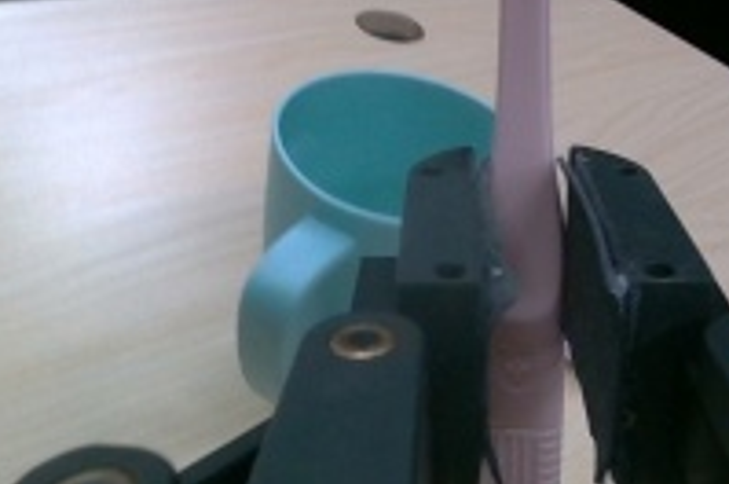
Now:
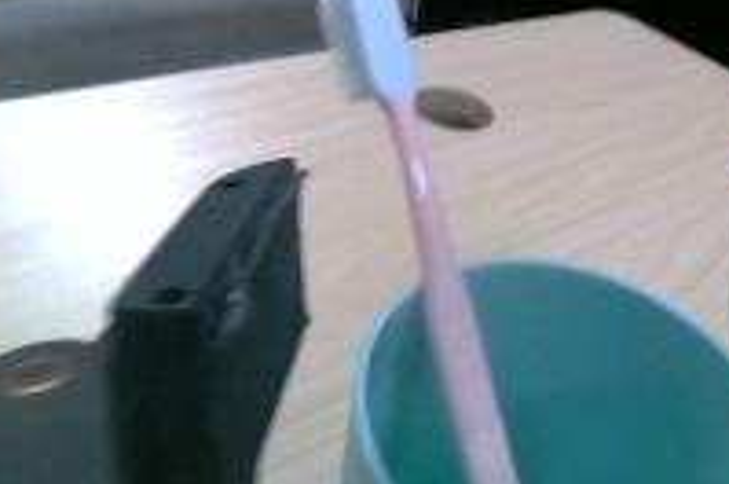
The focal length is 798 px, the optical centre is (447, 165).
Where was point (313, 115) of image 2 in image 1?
[268, 25]
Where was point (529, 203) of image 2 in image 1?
hidden
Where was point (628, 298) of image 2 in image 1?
[457, 98]
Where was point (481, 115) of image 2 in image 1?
[414, 32]
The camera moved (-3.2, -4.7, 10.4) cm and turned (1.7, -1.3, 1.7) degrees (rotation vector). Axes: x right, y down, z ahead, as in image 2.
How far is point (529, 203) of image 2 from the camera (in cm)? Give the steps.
Match in image 1: hidden, so can't triangulate
Depth by eye ≈ 39.0 cm
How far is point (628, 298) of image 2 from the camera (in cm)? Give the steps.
Match in image 1: (457, 98)
Lens distortion: small
With the camera's turn undone = (457, 98) rotated by (-1.7, 1.3, -1.7) degrees = (473, 121)
Disparity in y = 121 − 298 = -177 px
Pixels from centre = 121 − 165 = -44 px
Depth = (focal length × move down − pixels from centre × move ahead) / disparity = (798 × (-4.7) − (-44) × 10.4) / (-177) = (-3750.6 − (-457.6)) / (-177) = -3293 / (-177) = 18.6 cm
